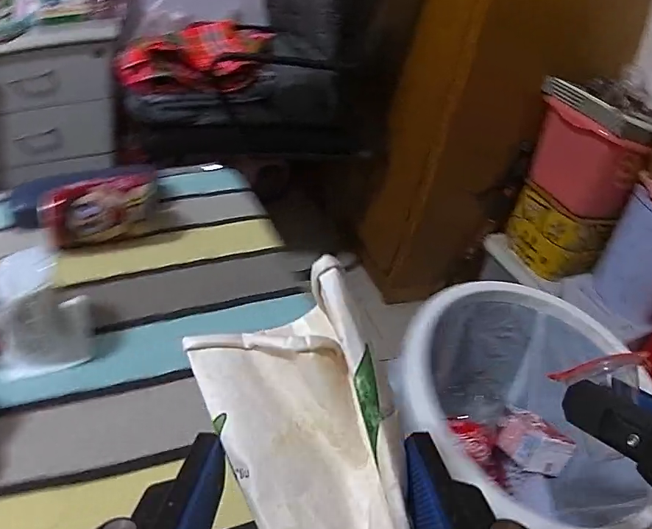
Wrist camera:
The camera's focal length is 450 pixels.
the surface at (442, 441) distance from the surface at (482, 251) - 0.91 m
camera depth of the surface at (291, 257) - 1.18 m
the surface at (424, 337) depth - 0.30 m
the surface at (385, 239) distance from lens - 1.07 m
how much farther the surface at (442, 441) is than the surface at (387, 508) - 0.14 m
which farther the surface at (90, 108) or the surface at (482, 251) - The surface at (482, 251)
